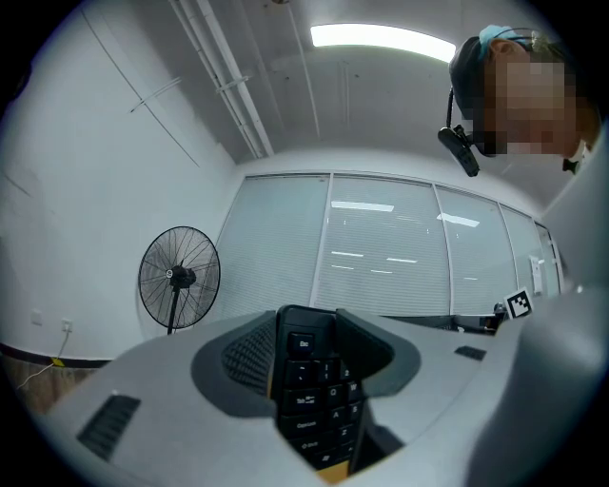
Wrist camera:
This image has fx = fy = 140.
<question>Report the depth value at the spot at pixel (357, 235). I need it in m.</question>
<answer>1.032 m.</answer>
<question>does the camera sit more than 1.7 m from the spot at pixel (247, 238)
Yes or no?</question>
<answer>No.</answer>
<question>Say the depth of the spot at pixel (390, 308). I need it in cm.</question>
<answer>83.8 cm.</answer>
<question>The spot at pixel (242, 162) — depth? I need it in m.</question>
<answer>1.444 m.</answer>
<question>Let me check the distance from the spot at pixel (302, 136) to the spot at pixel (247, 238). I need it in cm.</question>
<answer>135.7 cm.</answer>
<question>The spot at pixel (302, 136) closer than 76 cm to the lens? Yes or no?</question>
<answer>No.</answer>
